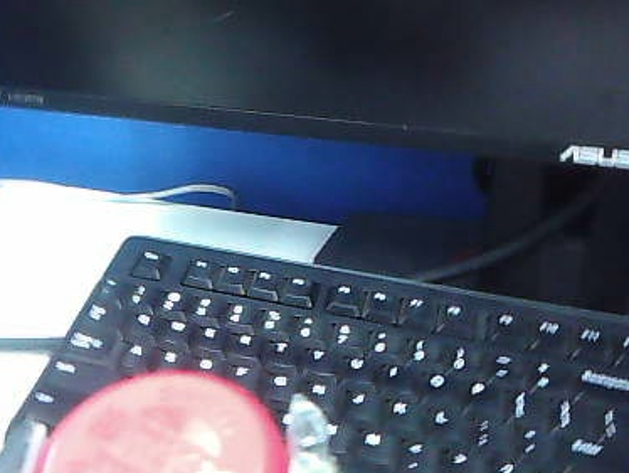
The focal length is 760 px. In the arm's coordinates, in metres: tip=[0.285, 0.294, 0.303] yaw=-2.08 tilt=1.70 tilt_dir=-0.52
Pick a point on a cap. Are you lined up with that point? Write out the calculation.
Cap: pixel (162, 460)
Going straight down, the gripper lands at: (165, 430)
Offset right in the picture ≈ 0.001 m
Offset up in the picture ≈ -0.006 m
Picture right, in the arm's axes = (cos(yaw), sin(yaw)) = (cos(-2.08), sin(-2.08)) = (-0.487, -0.873)
Picture up, in the arm's axes = (-sin(yaw), cos(yaw)) = (0.873, -0.487)
Move = offset right × picture right + offset up × picture up = 0.001 × (-0.487, -0.873) + (-0.006) × (0.873, -0.487) = (-0.006, 0.002) m
New position = tip + move = (0.285, 0.294) + (-0.006, 0.002) = (0.279, 0.296) m
Distance to move = √((-0.006)² + 0.002²) = 0.006 m
Lined up (within 0.02 m)? 0.006 < 0.02, so yes
